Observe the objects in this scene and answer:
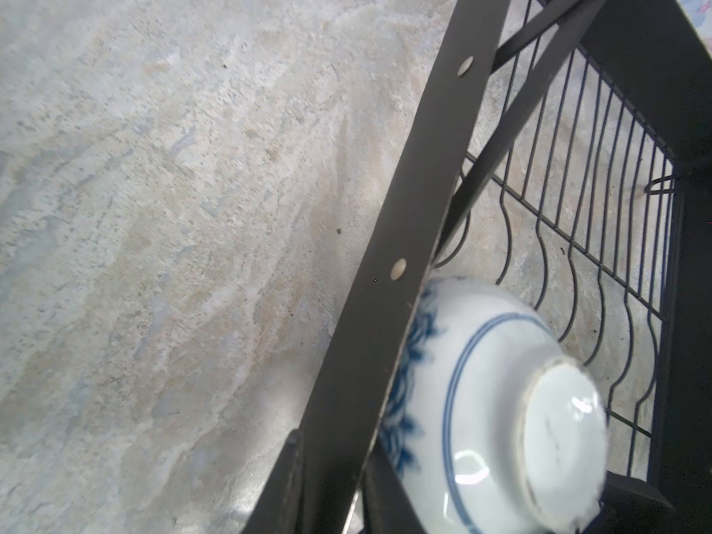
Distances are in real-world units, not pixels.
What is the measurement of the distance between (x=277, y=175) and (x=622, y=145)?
324 mm

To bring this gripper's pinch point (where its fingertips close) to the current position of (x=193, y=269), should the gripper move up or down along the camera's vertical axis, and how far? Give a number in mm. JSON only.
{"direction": "up", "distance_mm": 52}

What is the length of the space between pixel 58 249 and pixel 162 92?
0.08m

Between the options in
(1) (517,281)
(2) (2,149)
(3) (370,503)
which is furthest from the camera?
(1) (517,281)

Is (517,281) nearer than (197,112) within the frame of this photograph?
No

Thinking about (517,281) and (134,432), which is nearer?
(134,432)

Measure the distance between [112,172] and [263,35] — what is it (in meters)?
0.10

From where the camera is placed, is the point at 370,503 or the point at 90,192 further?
the point at 90,192

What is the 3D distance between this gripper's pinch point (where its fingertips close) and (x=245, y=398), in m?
0.06

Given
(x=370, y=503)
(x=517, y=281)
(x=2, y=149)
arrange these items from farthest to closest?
(x=517, y=281), (x=2, y=149), (x=370, y=503)

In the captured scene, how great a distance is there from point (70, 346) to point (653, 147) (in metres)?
0.45

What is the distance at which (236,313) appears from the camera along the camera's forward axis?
0.14 m

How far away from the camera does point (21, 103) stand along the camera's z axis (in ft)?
0.35

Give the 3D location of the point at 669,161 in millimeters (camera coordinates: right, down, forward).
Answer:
(294, -93, 310)

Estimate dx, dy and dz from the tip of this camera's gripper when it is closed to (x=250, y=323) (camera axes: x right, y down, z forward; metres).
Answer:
(-0.042, -0.028, 0.046)

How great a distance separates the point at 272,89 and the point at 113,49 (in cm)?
6.9

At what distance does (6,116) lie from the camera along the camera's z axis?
0.346 feet

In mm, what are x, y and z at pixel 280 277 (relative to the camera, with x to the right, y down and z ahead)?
(-39, 5, 148)

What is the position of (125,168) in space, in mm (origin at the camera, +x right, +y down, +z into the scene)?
(-100, -40, 122)

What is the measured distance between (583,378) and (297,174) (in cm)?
14.2

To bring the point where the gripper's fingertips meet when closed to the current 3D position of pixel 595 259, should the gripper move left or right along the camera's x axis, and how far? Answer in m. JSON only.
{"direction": "right", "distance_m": 0.202}

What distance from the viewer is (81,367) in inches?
4.25

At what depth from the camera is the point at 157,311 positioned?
0.399 ft

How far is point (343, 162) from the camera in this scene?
17.1cm

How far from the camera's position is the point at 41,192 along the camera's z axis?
0.11m

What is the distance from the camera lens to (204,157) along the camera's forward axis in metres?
0.14

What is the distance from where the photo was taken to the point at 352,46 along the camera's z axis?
0.599ft
